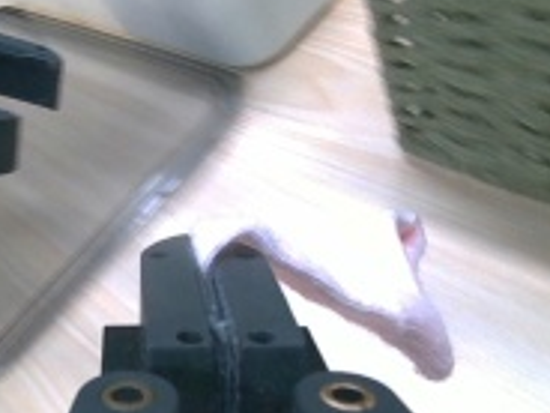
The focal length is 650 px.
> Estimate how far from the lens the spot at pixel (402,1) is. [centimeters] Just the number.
21.9
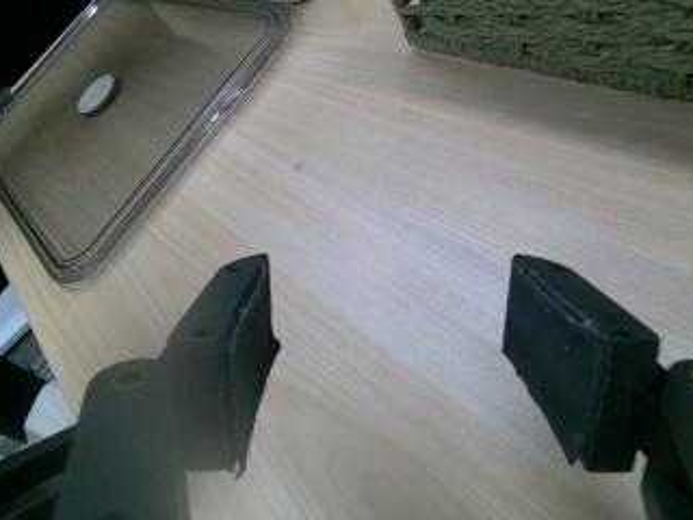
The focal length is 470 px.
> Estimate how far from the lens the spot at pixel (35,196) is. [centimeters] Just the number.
32.2
